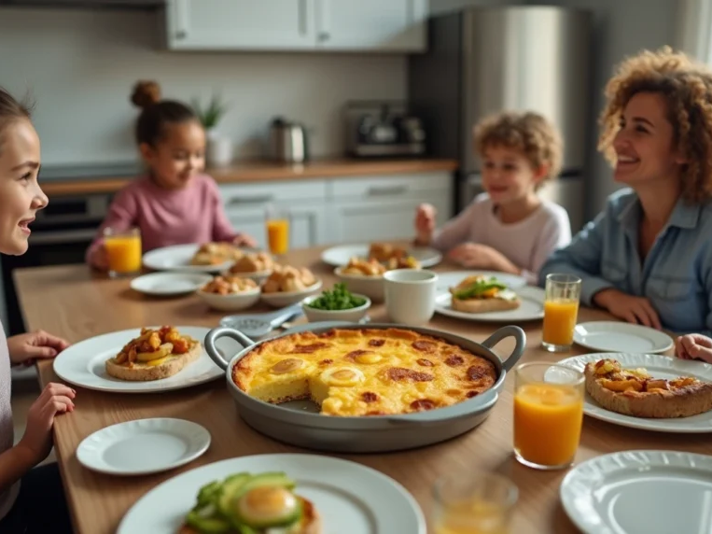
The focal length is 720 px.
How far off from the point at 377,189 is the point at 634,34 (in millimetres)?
1659

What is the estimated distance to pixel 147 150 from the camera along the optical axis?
285cm

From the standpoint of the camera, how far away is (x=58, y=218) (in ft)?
11.4

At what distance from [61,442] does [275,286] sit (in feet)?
2.68

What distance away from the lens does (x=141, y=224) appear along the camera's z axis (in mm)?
2860

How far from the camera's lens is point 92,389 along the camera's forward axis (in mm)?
1266

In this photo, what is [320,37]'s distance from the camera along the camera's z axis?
416 centimetres

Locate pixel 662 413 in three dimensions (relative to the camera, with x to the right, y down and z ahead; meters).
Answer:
(0.46, 0.22, 1.11)

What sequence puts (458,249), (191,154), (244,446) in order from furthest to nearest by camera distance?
(191,154) → (458,249) → (244,446)

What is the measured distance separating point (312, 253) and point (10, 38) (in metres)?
2.54

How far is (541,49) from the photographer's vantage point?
4.07m

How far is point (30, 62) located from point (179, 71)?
2.66ft

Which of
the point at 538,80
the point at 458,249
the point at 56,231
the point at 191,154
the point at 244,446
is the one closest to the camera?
the point at 244,446

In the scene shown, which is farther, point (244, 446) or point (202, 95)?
point (202, 95)

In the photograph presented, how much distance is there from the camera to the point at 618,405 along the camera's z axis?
3.70 ft

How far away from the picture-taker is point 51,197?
3.46 meters

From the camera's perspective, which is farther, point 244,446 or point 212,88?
point 212,88

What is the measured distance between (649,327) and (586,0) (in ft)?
11.1

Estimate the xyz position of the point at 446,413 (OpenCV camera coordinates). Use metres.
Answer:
(0.12, 0.20, 0.99)

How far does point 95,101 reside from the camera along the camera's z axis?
162 inches

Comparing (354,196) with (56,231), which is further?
(354,196)

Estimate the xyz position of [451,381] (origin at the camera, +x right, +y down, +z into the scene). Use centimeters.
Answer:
(15, 18, 116)

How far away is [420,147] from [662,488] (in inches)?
145
